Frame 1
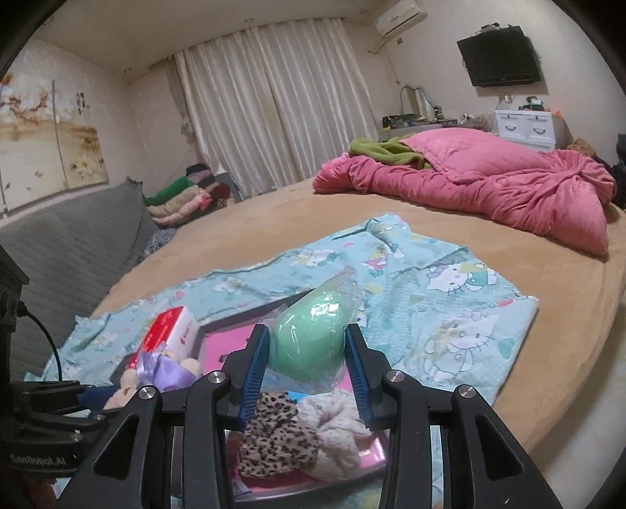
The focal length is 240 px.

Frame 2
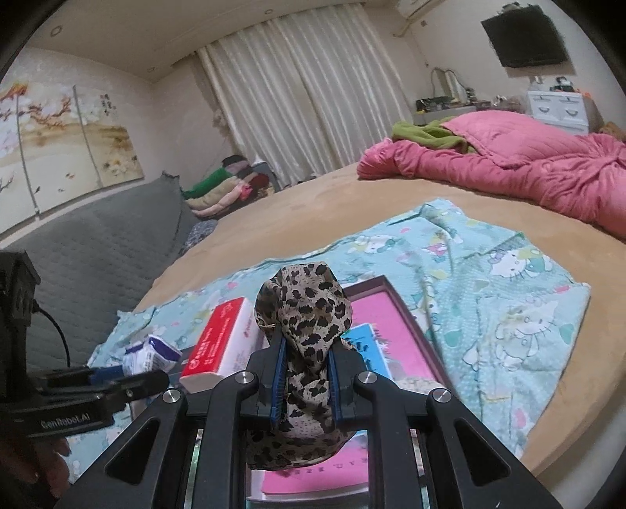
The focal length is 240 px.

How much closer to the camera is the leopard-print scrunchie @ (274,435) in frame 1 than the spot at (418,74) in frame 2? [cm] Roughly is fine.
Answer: 204 cm
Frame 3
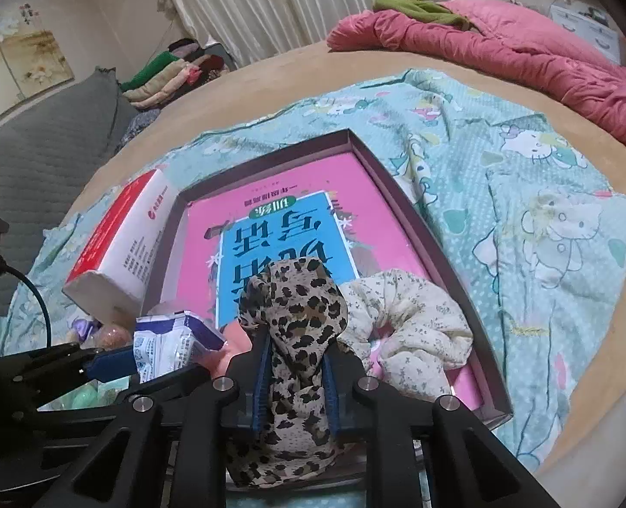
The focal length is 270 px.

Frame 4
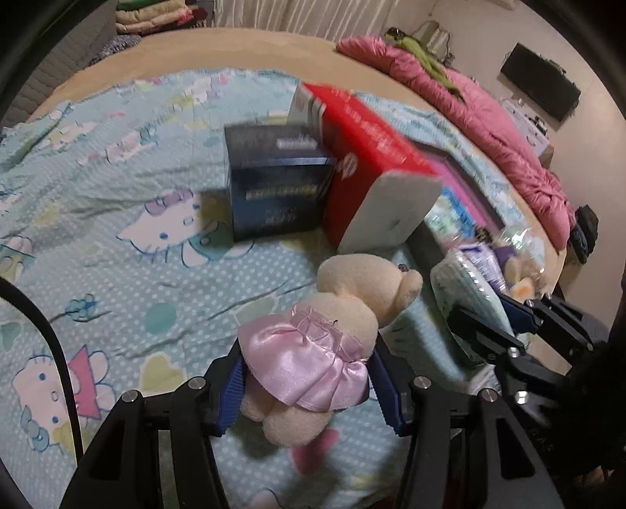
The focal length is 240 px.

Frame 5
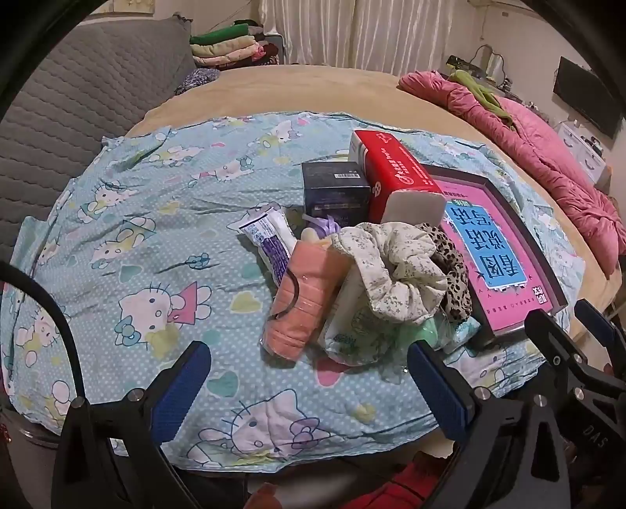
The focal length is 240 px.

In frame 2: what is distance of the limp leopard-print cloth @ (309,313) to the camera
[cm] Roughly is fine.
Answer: 11 cm
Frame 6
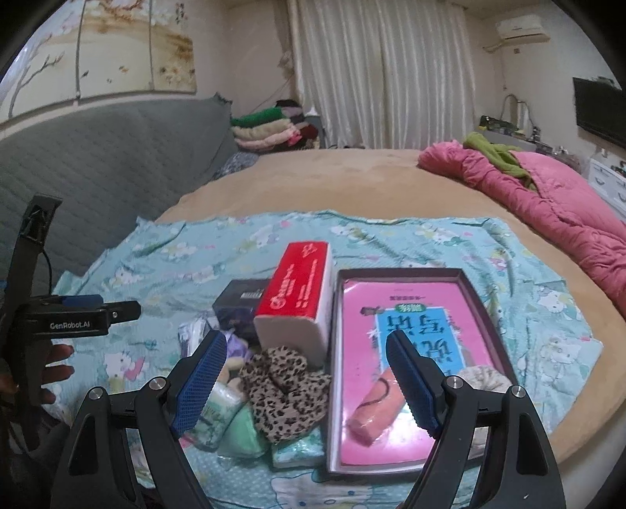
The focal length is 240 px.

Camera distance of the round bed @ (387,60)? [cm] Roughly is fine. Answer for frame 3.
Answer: 59 cm
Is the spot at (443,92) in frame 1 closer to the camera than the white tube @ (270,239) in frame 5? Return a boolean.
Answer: False
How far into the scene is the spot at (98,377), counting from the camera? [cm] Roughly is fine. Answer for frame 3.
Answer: 11 cm
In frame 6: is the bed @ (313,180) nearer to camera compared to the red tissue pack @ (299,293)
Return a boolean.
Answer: False
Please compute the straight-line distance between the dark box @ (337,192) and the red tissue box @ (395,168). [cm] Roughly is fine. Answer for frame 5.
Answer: 7 cm
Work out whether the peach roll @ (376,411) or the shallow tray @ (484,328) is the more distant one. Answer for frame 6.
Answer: The shallow tray
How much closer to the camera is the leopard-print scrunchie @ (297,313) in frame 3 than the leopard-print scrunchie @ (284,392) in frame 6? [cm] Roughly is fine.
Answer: 11 cm
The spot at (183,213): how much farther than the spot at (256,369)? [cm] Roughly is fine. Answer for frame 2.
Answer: 161 cm
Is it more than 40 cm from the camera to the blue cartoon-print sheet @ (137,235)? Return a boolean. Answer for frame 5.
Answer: False
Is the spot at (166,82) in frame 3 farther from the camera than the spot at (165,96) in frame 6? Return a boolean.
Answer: True
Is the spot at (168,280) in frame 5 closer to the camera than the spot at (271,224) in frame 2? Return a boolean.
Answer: True
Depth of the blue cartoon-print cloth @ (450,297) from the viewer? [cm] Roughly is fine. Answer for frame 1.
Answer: 31 cm
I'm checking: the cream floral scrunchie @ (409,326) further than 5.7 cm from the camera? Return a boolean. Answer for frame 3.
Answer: True
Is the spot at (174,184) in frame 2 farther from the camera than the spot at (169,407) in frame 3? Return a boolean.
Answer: True
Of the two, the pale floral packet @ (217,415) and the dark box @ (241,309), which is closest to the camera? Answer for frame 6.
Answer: The pale floral packet
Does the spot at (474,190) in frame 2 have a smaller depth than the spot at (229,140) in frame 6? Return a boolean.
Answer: True
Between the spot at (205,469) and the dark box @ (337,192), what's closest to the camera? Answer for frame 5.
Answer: The spot at (205,469)
